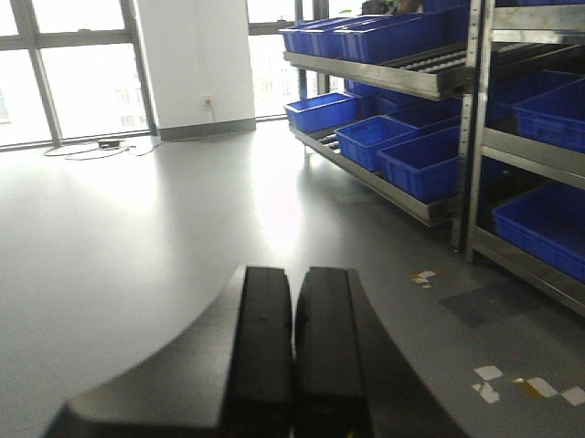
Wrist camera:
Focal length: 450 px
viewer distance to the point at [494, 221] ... 1.8 meters.
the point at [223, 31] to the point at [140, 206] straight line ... 1.6 meters.
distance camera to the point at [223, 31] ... 3.4 meters.
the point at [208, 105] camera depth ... 3.5 meters.
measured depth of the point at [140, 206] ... 2.5 meters.
